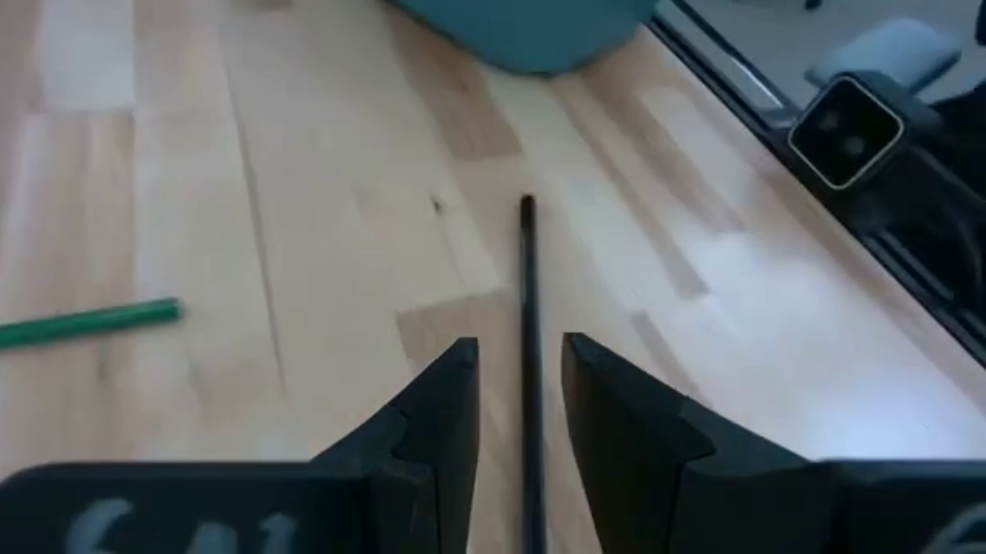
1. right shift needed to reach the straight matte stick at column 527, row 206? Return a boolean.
True
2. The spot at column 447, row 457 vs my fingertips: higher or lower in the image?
Lower.
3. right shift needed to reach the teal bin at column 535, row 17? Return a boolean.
True
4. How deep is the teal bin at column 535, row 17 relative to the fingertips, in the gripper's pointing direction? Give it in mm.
~205 millimetres.
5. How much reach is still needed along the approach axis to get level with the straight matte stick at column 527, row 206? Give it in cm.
~14 centimetres.
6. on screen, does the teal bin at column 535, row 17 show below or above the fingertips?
Above.
